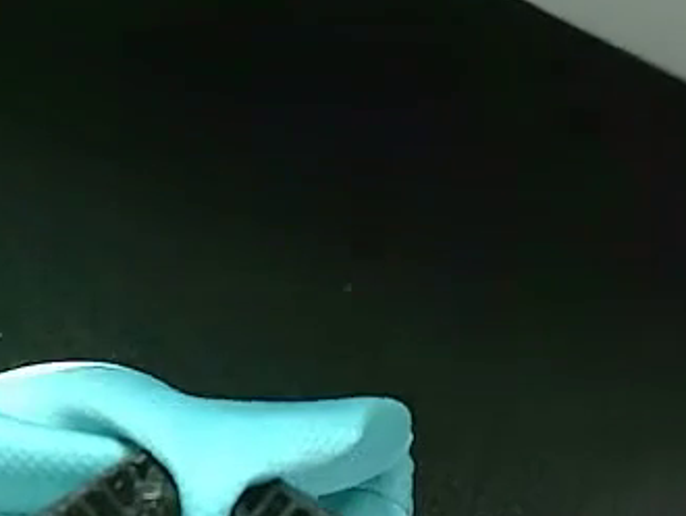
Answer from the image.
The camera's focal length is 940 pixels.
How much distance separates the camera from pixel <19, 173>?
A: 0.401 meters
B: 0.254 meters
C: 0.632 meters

B

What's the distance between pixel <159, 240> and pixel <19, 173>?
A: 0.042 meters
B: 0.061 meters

A

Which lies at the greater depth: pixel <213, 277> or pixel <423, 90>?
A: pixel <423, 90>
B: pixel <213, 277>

A

